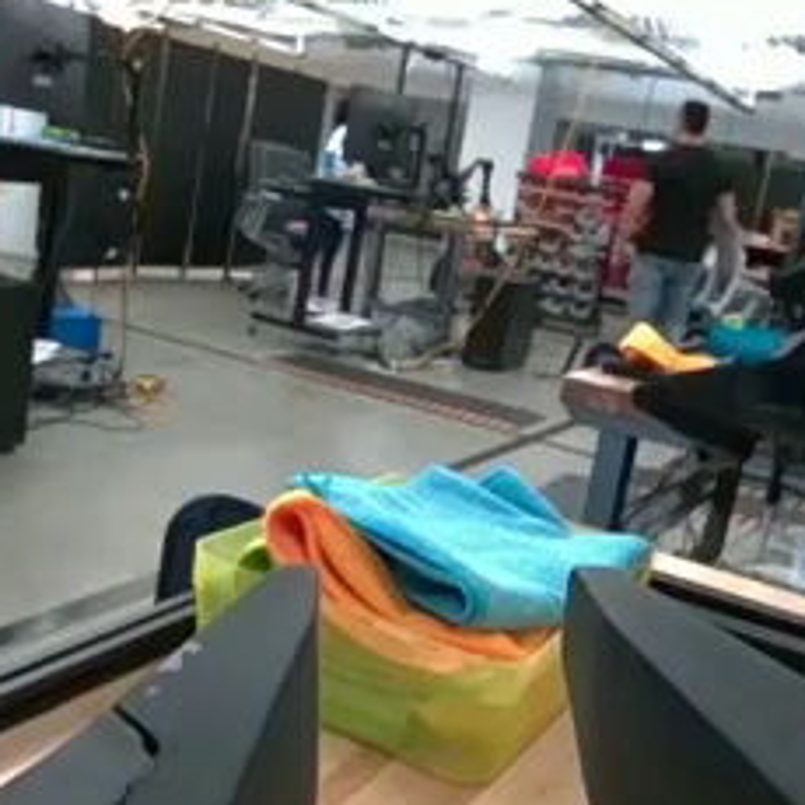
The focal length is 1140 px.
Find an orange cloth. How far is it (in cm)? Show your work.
Pixel: (316, 540)
Edges: (268, 530), (496, 661)
Span in pixels = sqrt((496 - 268)^2 + (661 - 530)^2) = 263 px
True span: about 12.9 cm
Distance from the camera = focal length * true span / span in pixels = 1140 * 12.9 / 263 = 55.9 cm
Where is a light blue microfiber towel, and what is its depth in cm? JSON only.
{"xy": [477, 544], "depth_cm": 61.5}
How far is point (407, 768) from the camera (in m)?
0.542
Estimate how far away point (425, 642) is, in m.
0.544
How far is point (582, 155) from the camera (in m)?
5.467
